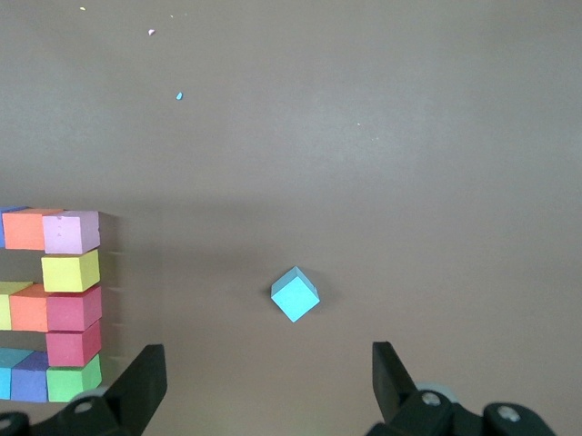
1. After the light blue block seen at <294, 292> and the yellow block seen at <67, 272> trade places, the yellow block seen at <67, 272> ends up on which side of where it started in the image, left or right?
right
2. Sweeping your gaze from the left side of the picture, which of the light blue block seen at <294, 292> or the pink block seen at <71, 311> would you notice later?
the light blue block
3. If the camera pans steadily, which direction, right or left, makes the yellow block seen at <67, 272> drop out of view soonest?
right
